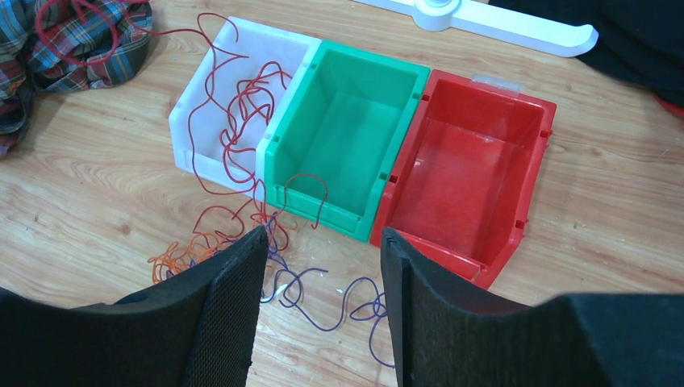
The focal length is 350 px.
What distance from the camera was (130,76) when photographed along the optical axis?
0.484m

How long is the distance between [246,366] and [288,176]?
281 millimetres

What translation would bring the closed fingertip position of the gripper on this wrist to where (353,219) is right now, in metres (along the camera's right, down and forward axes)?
(0.021, 0.008, 0.192)

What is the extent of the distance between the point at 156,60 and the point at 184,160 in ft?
0.664

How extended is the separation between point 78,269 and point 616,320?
51.9 cm

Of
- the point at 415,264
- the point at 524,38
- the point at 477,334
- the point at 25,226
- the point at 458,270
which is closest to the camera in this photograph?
the point at 477,334

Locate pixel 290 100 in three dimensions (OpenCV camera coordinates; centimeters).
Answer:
(-4.9, -9.3, 35.2)

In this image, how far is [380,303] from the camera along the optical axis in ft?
1.166

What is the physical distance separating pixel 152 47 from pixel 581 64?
574 mm

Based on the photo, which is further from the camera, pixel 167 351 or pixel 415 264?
pixel 415 264

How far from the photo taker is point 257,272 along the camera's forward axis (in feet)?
0.424

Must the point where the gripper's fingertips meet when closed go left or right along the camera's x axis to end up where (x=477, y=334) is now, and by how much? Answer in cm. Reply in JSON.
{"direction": "right", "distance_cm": 2.6}

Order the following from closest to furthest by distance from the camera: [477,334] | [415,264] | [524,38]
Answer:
1. [477,334]
2. [415,264]
3. [524,38]

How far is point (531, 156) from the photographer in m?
0.305

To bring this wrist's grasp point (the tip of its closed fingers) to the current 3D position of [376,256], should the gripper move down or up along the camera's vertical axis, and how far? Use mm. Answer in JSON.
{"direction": "down", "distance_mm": 51}

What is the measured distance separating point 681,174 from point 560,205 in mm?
125

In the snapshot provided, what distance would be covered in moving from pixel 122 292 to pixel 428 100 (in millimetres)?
401

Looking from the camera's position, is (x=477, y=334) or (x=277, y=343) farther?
(x=277, y=343)

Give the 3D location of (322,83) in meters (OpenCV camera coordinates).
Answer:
(-0.018, -0.119, 0.381)

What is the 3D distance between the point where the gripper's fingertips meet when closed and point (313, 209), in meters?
0.206

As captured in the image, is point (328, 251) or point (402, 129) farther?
point (328, 251)

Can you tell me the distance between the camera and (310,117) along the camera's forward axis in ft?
1.269

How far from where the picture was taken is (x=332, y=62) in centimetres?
37.9

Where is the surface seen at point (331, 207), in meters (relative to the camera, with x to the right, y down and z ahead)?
(-0.007, 0.016, 0.348)

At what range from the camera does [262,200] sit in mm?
373

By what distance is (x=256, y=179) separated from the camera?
36.2 cm

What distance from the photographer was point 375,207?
321 millimetres
